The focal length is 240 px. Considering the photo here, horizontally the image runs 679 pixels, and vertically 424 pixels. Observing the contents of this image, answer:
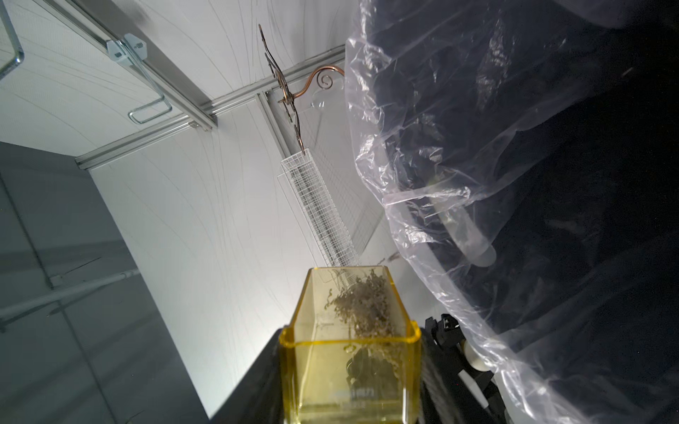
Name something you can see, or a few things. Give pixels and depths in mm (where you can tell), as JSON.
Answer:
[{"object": "clear yellow sharpener tray", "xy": [349, 366]}, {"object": "bin liner", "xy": [459, 183], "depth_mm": 180}]

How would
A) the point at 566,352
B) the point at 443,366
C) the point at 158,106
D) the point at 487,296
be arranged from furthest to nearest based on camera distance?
1. the point at 158,106
2. the point at 487,296
3. the point at 566,352
4. the point at 443,366

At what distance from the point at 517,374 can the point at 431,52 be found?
0.189 m

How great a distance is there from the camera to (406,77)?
159 millimetres

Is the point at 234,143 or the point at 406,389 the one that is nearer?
the point at 406,389

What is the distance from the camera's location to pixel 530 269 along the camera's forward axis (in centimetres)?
17.1

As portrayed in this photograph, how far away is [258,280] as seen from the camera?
730 mm

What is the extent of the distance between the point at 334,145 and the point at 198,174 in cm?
42.2

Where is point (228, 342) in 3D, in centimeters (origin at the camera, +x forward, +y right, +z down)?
(71.0, -35.7, 37.8)

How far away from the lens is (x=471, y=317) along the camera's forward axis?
0.565ft

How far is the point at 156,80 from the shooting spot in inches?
18.23

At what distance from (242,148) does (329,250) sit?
0.395 metres

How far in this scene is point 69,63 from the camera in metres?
0.405

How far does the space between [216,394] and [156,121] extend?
0.741 metres

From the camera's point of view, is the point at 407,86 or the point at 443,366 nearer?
the point at 443,366

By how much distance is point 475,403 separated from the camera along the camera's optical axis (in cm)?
6.2

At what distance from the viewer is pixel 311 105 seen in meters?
0.795

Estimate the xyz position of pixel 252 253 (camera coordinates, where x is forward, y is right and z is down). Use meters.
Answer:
(0.728, -0.293, 0.133)
